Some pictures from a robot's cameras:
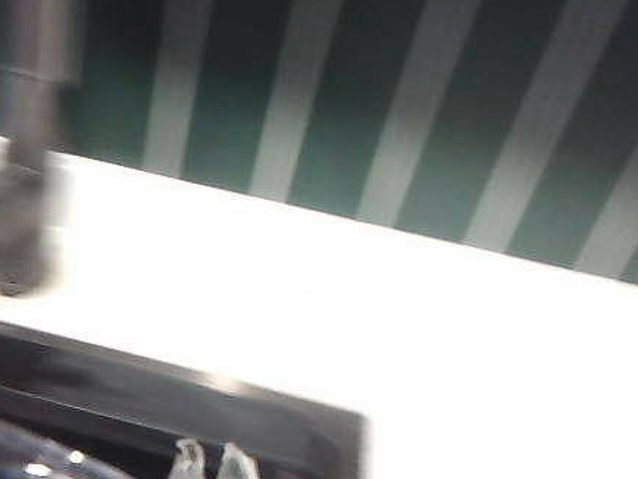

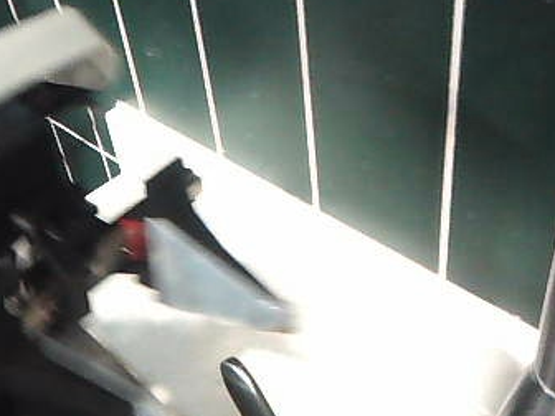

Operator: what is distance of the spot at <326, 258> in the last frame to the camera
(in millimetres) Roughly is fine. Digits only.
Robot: 414
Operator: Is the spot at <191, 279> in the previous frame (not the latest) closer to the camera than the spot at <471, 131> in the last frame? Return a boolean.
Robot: false
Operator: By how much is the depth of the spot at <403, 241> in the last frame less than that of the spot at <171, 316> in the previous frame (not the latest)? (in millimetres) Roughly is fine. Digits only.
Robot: 59
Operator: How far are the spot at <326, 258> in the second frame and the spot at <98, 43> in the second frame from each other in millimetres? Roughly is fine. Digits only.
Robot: 213
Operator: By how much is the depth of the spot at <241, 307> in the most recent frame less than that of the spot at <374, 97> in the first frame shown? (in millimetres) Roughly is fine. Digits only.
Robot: 165
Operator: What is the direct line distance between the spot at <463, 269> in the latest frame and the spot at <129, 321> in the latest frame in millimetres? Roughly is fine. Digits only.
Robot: 195
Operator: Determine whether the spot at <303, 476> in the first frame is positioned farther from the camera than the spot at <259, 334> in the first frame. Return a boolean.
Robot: false
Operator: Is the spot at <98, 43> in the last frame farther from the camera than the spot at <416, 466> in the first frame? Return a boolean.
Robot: false
